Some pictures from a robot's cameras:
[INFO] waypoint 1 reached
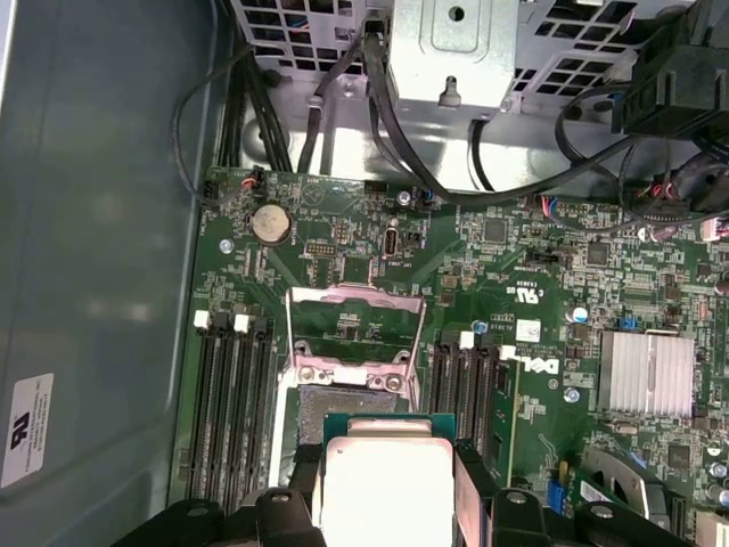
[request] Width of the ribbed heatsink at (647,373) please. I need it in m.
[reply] About 0.05 m.
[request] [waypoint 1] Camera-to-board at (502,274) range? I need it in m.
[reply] About 0.25 m.
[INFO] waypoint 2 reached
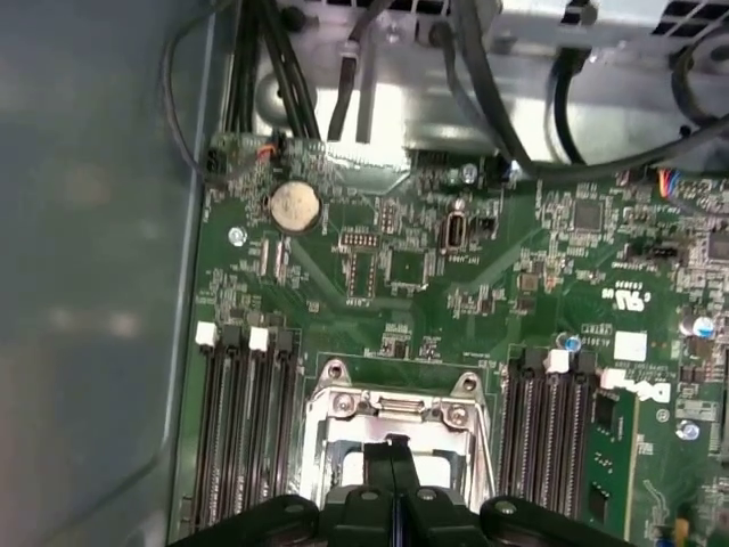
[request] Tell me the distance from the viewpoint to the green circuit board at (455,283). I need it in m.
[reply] About 0.19 m.
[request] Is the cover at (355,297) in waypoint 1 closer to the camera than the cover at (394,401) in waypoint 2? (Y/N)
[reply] N.
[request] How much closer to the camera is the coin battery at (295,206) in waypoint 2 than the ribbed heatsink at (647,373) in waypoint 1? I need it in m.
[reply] 0.05 m.
